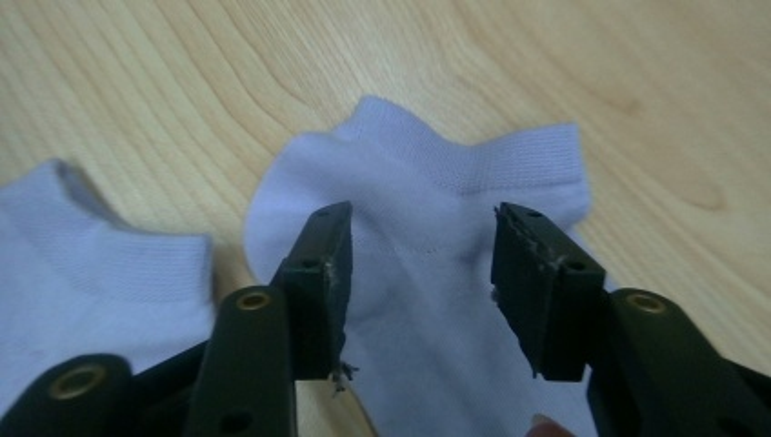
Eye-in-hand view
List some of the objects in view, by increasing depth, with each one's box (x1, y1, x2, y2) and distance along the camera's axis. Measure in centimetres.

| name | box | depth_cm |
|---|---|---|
| light purple sock | [0, 160, 213, 415] | 10.3 |
| light purple sock | [245, 97, 596, 437] | 11.3 |

